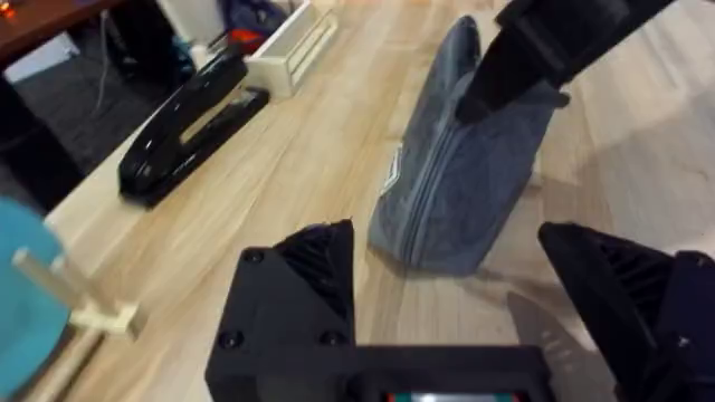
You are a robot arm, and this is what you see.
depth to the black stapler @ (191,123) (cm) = 37.5
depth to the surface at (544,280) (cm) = 26.5
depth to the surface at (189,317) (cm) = 27.0
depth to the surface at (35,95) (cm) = 228.5
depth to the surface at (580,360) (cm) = 22.7
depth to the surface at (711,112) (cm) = 37.3
